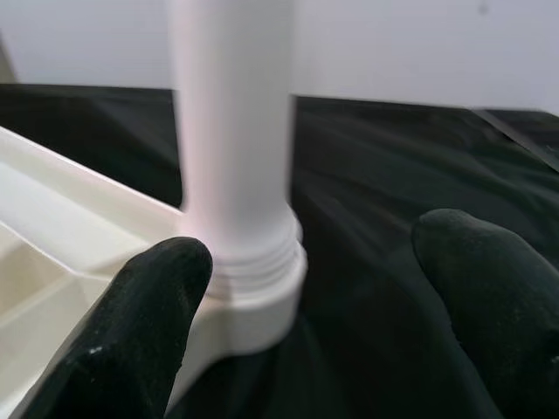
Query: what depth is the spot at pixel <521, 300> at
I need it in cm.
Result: 6.4 cm
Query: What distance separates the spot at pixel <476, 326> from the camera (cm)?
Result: 6.9 cm
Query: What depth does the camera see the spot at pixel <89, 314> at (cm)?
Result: 6.6 cm
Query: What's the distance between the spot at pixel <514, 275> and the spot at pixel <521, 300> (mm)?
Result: 5 mm
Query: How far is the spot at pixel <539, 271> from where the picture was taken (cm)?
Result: 6.6 cm
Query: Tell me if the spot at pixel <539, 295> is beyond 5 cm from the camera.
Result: yes
